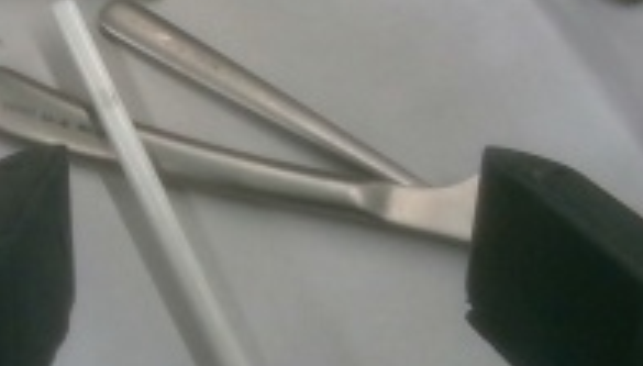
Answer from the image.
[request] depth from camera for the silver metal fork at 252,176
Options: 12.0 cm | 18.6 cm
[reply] 18.6 cm
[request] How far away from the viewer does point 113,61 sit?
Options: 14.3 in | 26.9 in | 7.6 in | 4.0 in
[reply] 7.6 in
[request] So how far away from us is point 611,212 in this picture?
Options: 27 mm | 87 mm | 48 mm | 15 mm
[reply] 87 mm
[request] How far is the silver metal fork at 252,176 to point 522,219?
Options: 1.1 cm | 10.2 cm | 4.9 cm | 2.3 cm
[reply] 10.2 cm
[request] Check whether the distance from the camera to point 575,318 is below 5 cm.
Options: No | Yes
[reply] No
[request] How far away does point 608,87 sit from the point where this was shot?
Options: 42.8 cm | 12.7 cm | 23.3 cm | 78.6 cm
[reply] 23.3 cm
